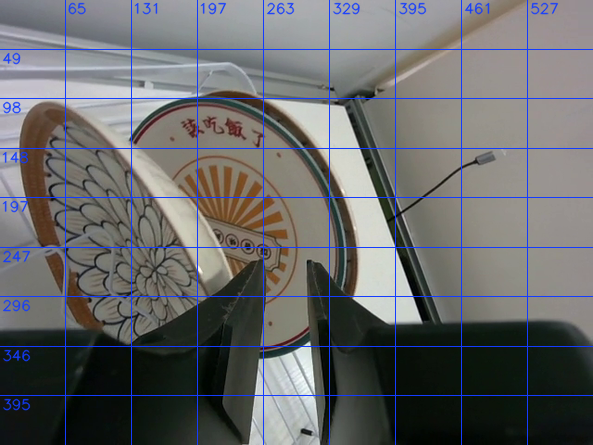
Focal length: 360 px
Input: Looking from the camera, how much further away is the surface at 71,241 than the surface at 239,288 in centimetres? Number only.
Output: 12.4
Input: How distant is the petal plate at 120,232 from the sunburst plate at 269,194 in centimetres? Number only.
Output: 9.9
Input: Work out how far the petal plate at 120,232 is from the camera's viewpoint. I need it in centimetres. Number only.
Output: 22.9
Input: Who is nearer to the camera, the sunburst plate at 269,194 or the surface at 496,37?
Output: sunburst plate at 269,194
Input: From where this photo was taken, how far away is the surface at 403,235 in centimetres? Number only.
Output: 89.5
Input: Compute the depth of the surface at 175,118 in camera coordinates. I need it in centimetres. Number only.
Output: 25.4
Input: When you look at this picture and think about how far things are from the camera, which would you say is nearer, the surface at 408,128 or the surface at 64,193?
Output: surface at 64,193
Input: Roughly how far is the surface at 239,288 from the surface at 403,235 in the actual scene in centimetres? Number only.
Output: 83.2
